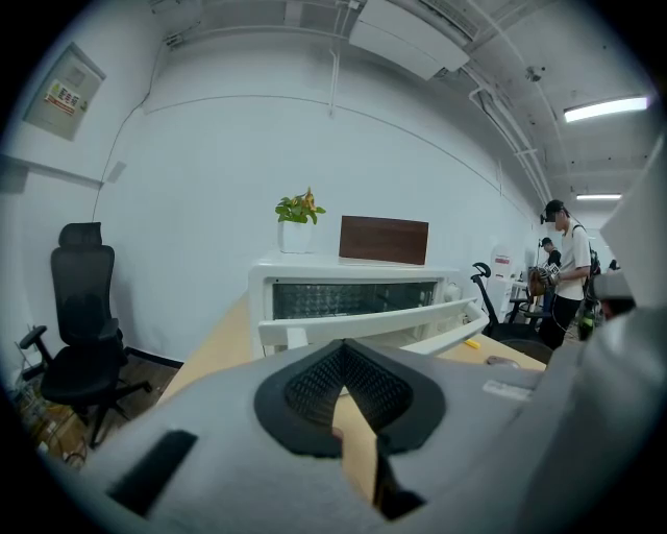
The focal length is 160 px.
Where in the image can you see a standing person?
(567,272)

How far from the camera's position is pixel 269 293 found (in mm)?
189

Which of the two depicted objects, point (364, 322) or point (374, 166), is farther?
point (374, 166)

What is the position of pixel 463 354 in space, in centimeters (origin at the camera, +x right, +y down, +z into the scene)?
(40.0, 28.9, 38.7)

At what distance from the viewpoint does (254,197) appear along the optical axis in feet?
2.785

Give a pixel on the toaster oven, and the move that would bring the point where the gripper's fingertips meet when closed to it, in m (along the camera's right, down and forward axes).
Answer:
[354,278], offset (0.015, -0.033, 0.112)

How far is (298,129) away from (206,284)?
1.181m

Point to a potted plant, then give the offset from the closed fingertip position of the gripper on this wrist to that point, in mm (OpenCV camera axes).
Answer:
(295, 220), offset (-104, -151, 227)

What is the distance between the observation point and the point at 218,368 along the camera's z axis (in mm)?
277

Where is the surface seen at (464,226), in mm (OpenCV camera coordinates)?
(1344, -403, 1400)

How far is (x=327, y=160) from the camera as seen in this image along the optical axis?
94.1 centimetres

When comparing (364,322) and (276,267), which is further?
(276,267)

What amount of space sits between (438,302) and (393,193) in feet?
3.412

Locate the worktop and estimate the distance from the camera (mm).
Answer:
(218, 355), 320 mm

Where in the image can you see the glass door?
(350, 300)

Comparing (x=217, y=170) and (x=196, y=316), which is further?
(x=196, y=316)

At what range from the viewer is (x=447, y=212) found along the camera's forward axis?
51.19 inches

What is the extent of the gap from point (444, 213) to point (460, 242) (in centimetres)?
38.7

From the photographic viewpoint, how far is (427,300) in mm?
320

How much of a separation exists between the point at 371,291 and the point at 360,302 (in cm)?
5.5

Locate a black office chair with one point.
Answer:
[84, 313]

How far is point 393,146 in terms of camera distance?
3.492ft

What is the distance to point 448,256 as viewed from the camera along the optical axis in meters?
1.365
